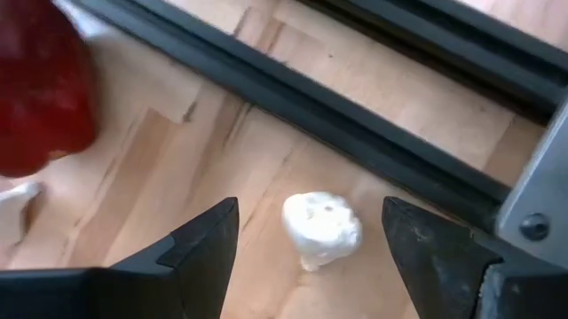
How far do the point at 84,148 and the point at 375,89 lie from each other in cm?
13.5

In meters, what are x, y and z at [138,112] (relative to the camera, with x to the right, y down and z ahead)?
(-0.079, -0.025, 0.150)

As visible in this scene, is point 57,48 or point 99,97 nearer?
point 57,48

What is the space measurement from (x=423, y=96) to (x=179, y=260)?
122 mm

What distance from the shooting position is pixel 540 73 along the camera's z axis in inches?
4.68

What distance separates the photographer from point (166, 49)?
0.135 metres

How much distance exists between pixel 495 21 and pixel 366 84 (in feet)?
0.188

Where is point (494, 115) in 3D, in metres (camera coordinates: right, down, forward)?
(0.092, -0.020, 0.129)

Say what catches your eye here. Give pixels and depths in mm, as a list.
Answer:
- garlic bulb (321, 228): 119 mm
- desk (177, 168): 147 mm

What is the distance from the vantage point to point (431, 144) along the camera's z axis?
123 millimetres

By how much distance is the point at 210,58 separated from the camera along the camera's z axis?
0.440 ft

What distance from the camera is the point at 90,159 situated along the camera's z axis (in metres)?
0.151

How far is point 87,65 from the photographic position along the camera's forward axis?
0.125 m

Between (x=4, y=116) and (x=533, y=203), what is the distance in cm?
20.0

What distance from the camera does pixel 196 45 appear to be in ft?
0.445

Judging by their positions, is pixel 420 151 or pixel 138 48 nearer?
pixel 420 151

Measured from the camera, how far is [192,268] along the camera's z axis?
0.065 metres
